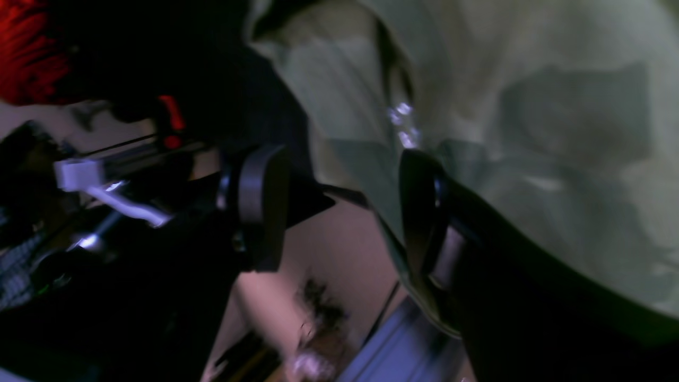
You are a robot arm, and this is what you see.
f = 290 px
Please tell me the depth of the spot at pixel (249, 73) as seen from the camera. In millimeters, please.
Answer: 286 millimeters
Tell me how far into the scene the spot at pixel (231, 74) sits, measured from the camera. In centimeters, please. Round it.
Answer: 31 centimeters
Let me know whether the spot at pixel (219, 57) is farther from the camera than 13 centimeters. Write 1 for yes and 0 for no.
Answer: 1
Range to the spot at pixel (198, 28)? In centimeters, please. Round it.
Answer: 31 centimeters
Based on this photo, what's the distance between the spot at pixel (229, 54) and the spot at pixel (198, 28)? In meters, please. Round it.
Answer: 0.06 meters
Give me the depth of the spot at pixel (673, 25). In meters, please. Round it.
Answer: 0.10 meters
